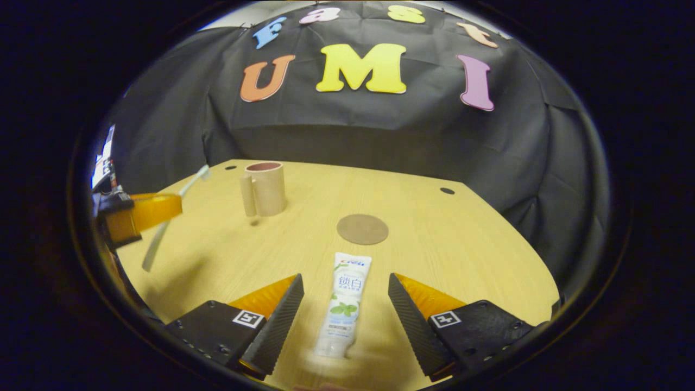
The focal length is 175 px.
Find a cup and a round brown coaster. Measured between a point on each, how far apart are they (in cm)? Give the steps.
Cup: at (266, 188), depth: about 26.6 cm
Round brown coaster: at (362, 228), depth: about 28.9 cm
Offset in the image plane: about 17.8 cm
Depth offset = 28.9 - 26.6 = 2.3 cm
Distance = sqrt(offset in the image plane^2 + depth offset^2) = sqrt(17.8^2 + 2.3^2) = 17.9 cm
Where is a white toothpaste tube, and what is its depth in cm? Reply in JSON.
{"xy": [343, 306], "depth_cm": 12.9}
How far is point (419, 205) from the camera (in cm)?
38.8
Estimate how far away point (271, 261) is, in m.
0.199
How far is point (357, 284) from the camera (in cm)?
16.4
